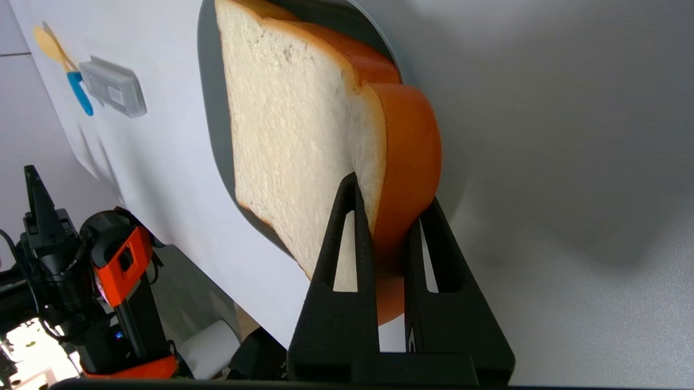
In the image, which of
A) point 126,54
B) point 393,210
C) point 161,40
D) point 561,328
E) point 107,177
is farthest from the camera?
point 107,177

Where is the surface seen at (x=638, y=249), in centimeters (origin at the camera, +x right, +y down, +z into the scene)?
(8.9, 1.5, 10.8)

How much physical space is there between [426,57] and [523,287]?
0.316 ft

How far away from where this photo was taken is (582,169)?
0.365ft

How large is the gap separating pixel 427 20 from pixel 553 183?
0.073m

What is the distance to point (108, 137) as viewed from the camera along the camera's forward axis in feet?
1.505

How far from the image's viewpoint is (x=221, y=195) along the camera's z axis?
11.23 inches

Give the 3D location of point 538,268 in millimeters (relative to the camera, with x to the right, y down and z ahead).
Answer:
(70, 26, 131)

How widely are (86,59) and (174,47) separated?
225mm

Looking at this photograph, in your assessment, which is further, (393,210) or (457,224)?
(457,224)

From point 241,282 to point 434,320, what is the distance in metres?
0.279

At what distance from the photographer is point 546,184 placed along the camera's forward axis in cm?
12.0

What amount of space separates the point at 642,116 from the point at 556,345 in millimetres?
89

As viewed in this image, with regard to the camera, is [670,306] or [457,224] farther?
[457,224]

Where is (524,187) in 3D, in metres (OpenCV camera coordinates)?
(0.062, -0.004, 0.125)

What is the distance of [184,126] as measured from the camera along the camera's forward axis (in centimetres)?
28.6

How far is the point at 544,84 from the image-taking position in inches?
4.34

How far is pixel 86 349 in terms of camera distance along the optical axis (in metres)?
0.572

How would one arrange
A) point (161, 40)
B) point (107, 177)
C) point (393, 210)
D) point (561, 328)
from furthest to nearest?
point (107, 177)
point (161, 40)
point (561, 328)
point (393, 210)

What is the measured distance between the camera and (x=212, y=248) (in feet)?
1.130

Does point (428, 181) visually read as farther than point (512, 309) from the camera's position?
No

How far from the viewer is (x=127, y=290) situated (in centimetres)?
57.6
